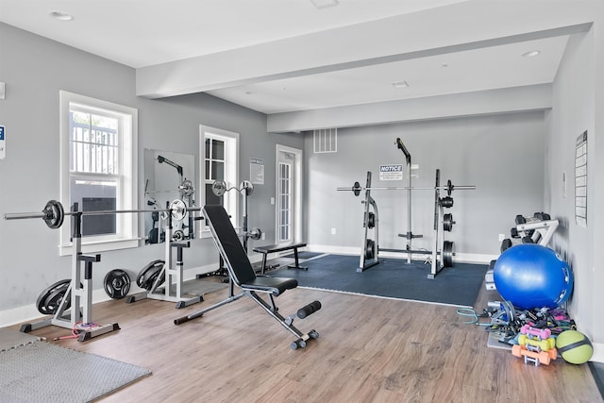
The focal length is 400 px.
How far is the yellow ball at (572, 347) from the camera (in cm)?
264.3
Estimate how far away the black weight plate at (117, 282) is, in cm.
427.0
